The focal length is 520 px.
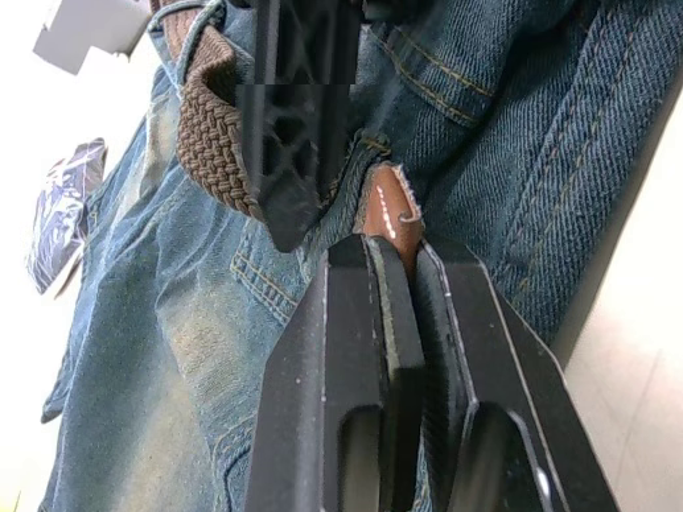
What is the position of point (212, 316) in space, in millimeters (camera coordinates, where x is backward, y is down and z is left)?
(-215, 24, 53)

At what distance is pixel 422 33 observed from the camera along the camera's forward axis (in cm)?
13.5

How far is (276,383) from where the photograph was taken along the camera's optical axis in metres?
0.062

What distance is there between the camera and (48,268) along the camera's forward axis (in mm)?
632

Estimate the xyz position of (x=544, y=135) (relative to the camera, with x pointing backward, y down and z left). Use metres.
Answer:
(-0.110, -0.026, -0.044)

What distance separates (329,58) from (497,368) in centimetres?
9.4

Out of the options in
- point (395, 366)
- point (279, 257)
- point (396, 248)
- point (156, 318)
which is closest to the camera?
point (395, 366)

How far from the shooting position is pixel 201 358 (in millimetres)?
207

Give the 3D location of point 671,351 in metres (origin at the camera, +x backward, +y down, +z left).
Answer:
(-0.096, 0.018, -0.062)

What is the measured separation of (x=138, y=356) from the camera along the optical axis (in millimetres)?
264

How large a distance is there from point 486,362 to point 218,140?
5.07 inches

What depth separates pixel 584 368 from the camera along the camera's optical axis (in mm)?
107

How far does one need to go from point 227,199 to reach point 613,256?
0.115 m

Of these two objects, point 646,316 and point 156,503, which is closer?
point 646,316

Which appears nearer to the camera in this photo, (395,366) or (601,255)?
(395,366)

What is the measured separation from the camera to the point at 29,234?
24.99 inches

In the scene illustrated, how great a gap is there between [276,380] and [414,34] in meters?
0.109

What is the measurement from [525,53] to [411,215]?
6.0 centimetres

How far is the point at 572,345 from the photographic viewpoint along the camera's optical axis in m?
0.110

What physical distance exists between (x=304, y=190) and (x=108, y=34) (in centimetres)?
71.3

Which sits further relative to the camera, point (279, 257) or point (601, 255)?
point (279, 257)

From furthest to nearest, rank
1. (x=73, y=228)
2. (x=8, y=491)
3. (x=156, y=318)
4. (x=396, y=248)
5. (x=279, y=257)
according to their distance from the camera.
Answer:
(x=73, y=228)
(x=8, y=491)
(x=156, y=318)
(x=279, y=257)
(x=396, y=248)

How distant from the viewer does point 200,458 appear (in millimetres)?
205
